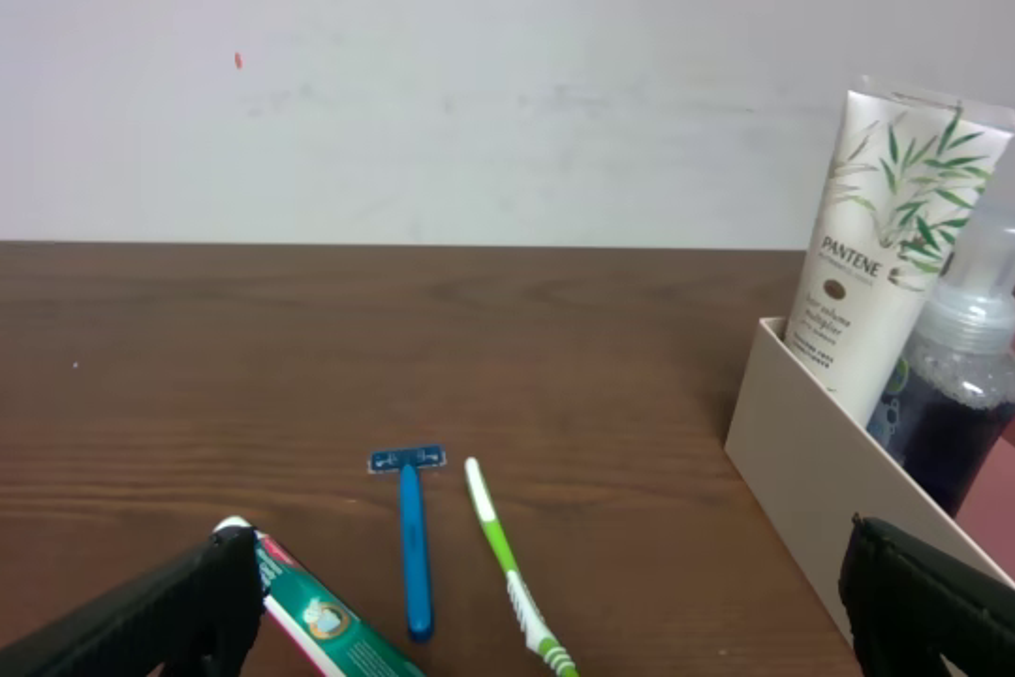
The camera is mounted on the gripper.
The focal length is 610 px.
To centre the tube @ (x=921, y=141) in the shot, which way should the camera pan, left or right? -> right
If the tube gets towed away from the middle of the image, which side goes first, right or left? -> right
